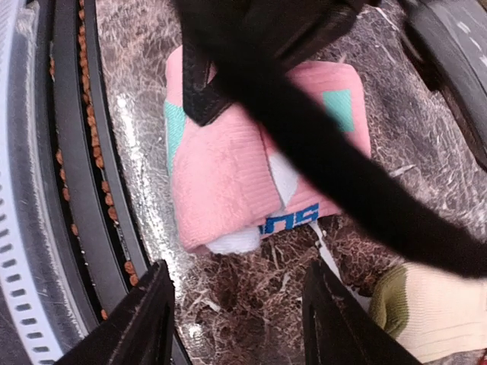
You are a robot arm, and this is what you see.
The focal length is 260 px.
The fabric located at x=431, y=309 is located 156 millimeters from the end effector's fingertips.
